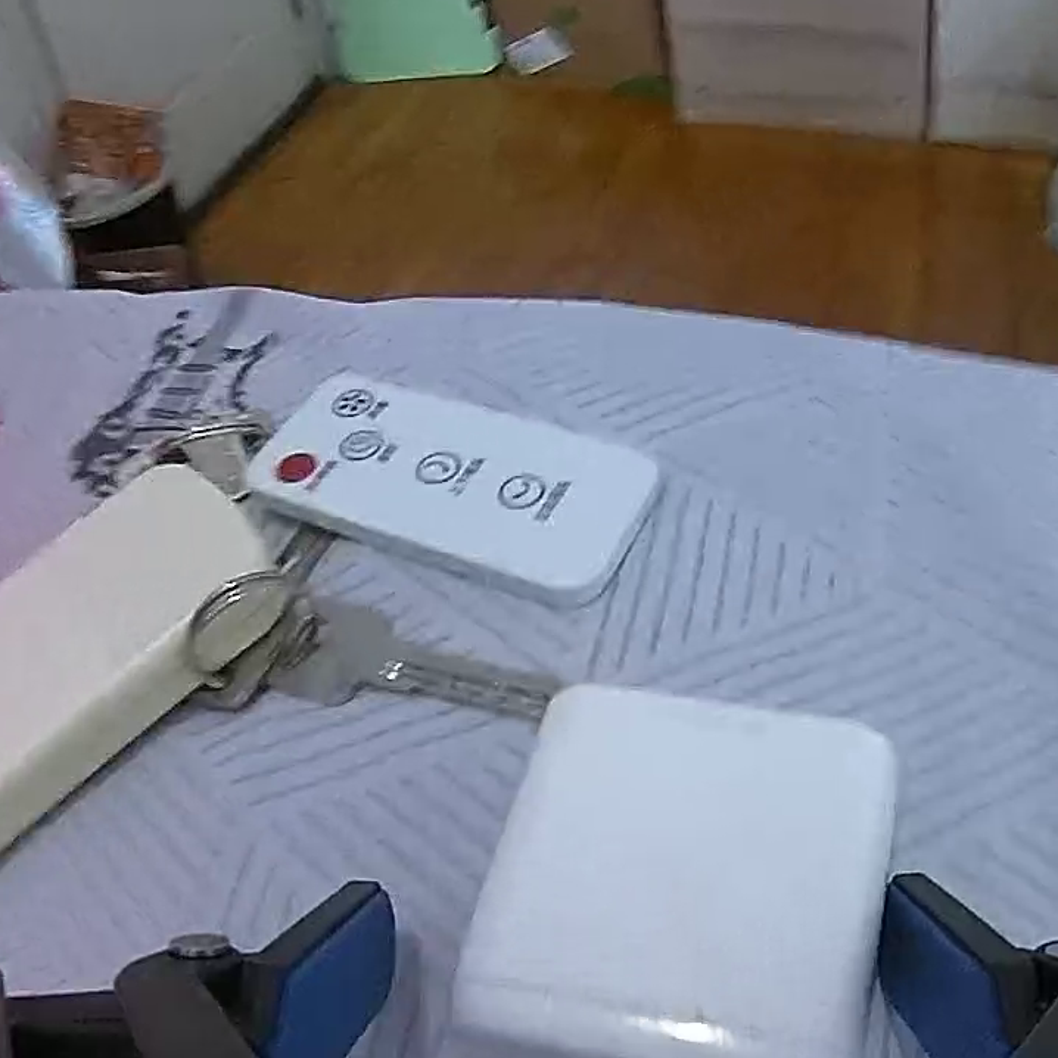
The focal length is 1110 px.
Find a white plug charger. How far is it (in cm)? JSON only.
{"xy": [693, 855], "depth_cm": 14.4}
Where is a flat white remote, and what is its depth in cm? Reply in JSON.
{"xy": [456, 487], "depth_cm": 22.0}
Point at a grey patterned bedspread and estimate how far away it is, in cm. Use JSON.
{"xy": [942, 548], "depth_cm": 20.5}
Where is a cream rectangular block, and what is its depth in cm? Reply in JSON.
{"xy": [2, 722], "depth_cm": 17.9}
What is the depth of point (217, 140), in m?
1.88
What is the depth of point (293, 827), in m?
0.18
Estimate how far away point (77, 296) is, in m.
0.30
